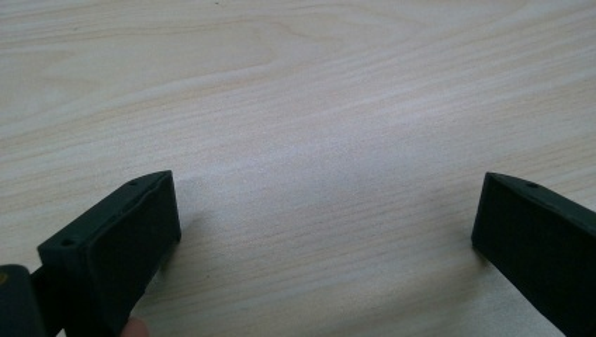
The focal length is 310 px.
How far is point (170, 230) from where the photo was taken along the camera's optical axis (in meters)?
0.084

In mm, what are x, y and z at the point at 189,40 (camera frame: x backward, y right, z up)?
(-138, -49, 58)

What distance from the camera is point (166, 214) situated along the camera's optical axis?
0.270 ft

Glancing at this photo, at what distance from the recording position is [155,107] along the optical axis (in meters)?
0.122

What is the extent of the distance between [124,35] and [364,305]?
151mm

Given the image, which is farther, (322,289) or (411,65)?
(411,65)

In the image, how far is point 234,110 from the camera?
0.397 feet

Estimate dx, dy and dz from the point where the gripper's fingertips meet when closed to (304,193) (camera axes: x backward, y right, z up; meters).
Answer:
(0.007, -0.007, -0.001)

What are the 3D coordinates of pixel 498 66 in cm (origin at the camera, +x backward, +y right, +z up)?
(-12.9, 8.6, 4.4)

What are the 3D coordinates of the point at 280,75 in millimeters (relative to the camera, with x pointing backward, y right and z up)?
(-128, -7, 39)

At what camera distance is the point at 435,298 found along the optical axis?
0.092 meters

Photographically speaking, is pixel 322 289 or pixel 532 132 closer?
pixel 322 289

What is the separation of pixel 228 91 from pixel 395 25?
0.272ft

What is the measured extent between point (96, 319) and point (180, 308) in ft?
0.115

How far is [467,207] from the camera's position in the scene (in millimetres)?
103

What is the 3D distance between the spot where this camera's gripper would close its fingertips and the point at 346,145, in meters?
0.018

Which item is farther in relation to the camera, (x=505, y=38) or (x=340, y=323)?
(x=505, y=38)

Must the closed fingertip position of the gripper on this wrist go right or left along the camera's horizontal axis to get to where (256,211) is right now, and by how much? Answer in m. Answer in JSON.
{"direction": "left", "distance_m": 0.024}

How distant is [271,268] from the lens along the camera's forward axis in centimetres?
9.6

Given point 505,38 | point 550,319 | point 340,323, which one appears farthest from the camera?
point 505,38

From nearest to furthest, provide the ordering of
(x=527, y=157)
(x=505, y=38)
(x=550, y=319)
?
1. (x=550, y=319)
2. (x=527, y=157)
3. (x=505, y=38)

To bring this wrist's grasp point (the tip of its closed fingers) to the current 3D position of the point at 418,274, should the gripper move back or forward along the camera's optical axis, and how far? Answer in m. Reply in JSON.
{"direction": "back", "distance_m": 0.019}

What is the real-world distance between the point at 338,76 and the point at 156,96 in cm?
7.5

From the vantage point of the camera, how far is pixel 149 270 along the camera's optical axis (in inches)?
2.94

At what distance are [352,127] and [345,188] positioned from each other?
0.026 m

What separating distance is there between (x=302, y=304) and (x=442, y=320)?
0.041 m

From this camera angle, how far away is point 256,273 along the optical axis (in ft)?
0.313
